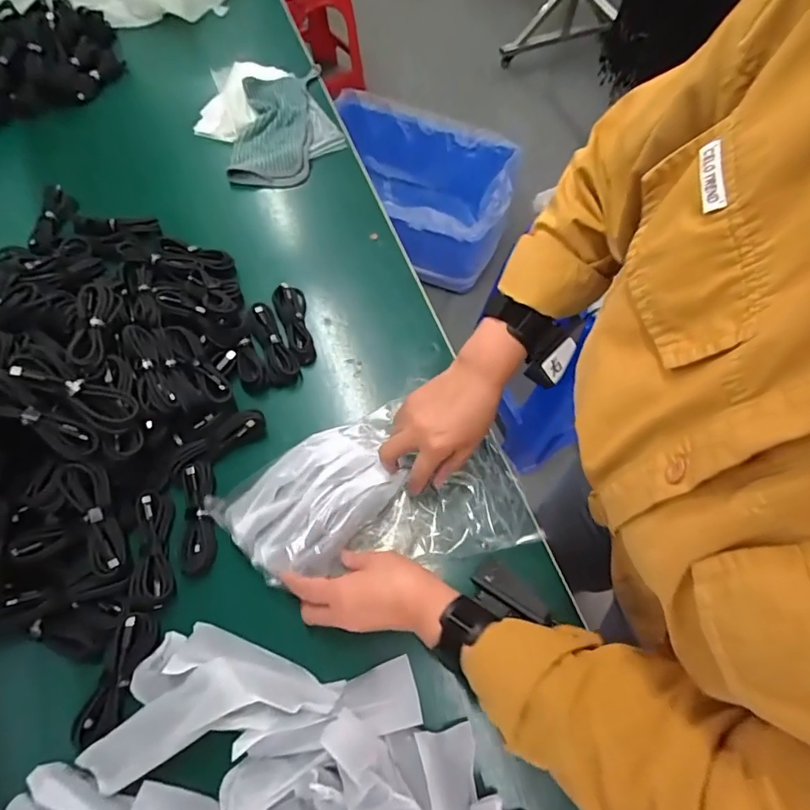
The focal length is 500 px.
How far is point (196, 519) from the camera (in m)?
0.497
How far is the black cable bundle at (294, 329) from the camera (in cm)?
60.5
